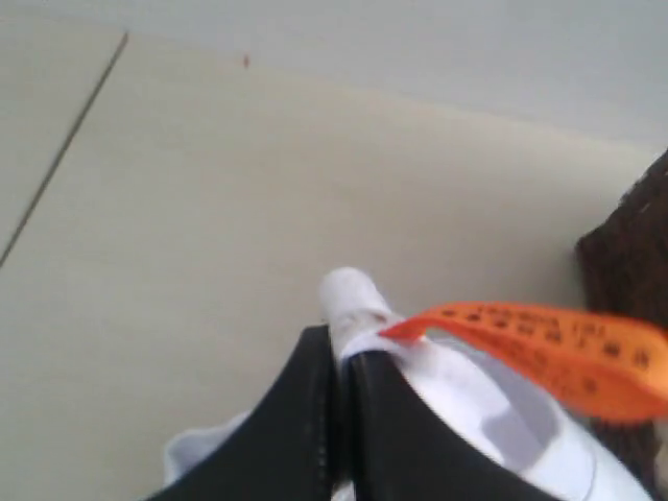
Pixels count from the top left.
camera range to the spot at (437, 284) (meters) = 0.432
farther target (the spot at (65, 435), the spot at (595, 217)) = spot at (595, 217)
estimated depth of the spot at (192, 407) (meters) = 0.368
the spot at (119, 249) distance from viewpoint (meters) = 0.420
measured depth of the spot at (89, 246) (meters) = 0.419
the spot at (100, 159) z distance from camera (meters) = 0.460
